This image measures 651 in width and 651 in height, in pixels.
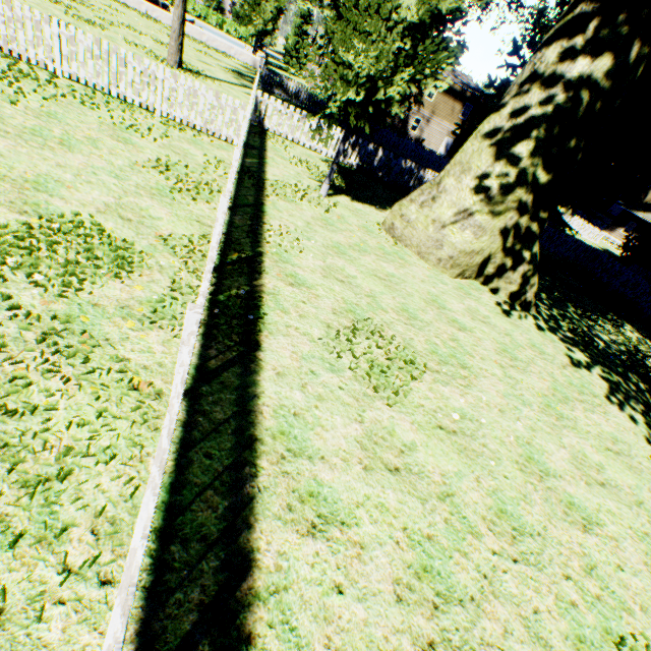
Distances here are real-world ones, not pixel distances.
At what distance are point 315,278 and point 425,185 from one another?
556 centimetres

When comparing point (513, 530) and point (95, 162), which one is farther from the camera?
point (95, 162)

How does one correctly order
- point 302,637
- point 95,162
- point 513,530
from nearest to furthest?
1. point 302,637
2. point 513,530
3. point 95,162

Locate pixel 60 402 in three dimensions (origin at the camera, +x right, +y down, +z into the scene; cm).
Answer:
(-245, 71, 300)

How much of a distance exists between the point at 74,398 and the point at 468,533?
4.36m

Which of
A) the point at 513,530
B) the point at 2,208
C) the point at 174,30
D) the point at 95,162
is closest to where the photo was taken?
the point at 513,530

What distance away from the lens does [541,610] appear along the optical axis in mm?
3357

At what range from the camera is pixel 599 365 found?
9461 millimetres

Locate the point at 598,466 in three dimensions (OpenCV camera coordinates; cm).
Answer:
(472, 243, 562)

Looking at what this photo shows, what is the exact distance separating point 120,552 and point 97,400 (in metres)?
1.38

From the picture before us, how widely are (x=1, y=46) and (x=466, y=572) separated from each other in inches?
621

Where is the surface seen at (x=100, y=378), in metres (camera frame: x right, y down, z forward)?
(-2.29, 0.54, 3.31)

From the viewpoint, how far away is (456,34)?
8.21 metres

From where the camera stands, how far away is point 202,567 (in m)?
2.54

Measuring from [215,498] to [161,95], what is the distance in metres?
11.4

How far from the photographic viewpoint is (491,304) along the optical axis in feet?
30.9

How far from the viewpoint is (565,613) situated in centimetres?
343

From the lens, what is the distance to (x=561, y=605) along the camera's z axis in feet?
11.4

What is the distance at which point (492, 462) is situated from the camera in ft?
14.9

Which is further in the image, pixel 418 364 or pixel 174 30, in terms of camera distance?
pixel 174 30

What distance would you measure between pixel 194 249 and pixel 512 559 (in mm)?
6158

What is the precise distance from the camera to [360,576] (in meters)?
2.93

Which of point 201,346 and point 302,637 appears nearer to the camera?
point 302,637
